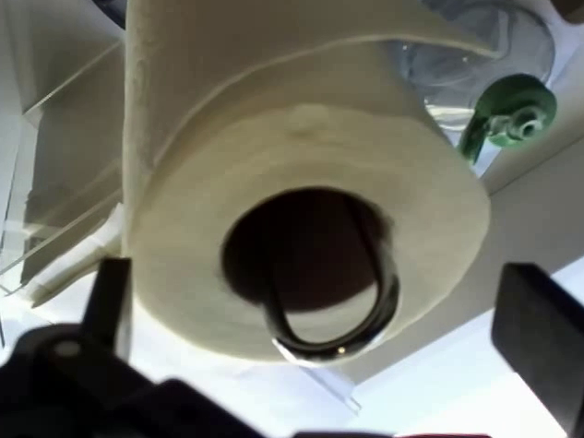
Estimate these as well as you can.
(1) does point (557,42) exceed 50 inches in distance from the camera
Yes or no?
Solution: no
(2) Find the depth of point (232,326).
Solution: roughly 18.5 centimeters
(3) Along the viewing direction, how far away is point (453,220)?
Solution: roughly 17.8 centimeters
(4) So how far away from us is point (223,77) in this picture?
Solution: roughly 15.2 centimeters
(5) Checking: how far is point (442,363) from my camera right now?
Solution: roughly 60.8 centimeters
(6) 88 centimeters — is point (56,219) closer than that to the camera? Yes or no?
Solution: yes
